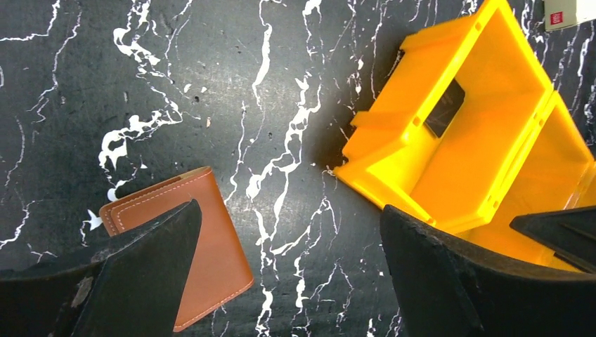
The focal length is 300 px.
Prompt: how far away is the card holder at (211, 246) from the orange tray at (379, 140)
Use millimetres. Return JSON.
Response: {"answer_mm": 151}

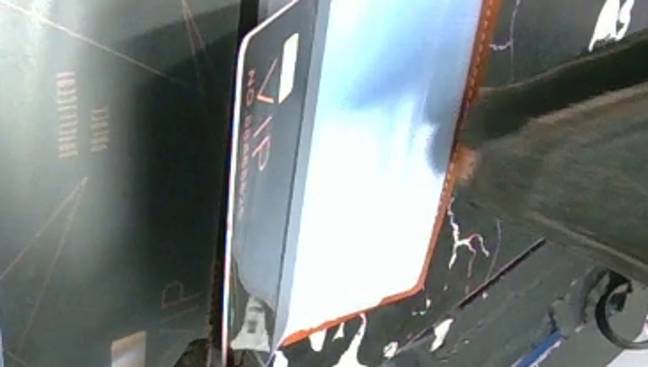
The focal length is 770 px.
Prompt: how far away is the spot at (283, 59) from the spot at (116, 132)
Use millimetres. Return JSON.
Response: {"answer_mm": 38}

